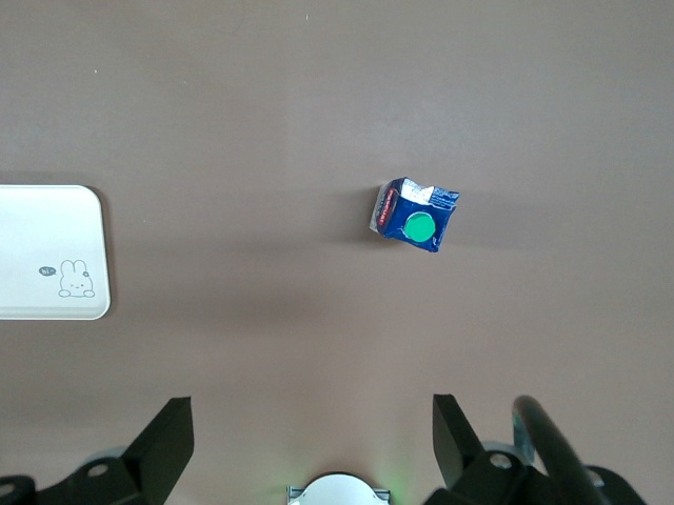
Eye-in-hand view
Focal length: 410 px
Q: How does the arm need to move the fingertips, in the gripper frame, to reach the dented blue carton near <413, 213> in inches? Reply in plain English.
A: I'd say 3.6 inches right, 2.8 inches up and 11.1 inches forward.
